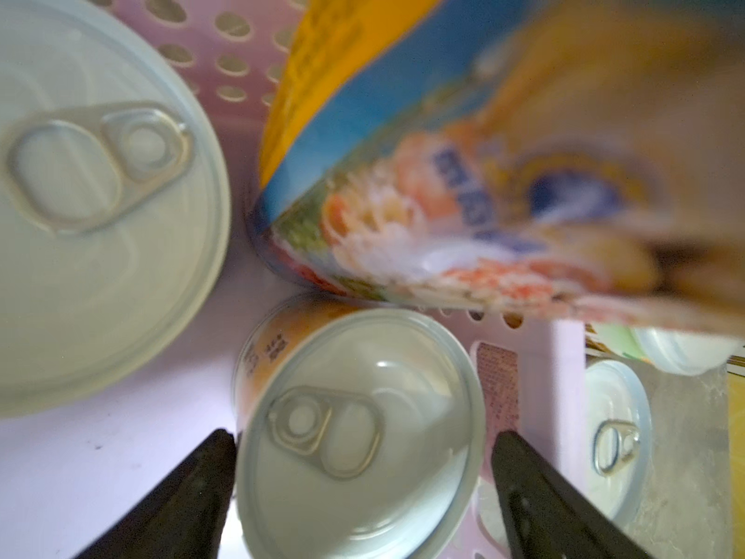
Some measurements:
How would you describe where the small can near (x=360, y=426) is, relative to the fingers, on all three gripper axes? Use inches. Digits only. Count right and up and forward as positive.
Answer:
[0.0, 0.5, -0.1]
